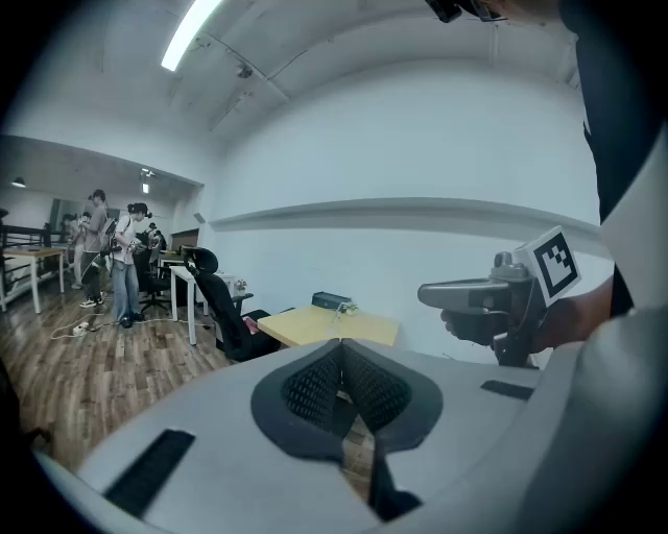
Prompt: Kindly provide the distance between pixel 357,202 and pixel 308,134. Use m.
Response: About 0.928 m.

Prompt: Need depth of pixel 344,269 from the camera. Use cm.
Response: About 116.9 cm.

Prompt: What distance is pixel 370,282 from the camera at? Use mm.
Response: About 1078 mm.

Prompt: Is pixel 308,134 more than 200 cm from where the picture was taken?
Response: No.

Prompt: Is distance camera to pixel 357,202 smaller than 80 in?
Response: Yes.

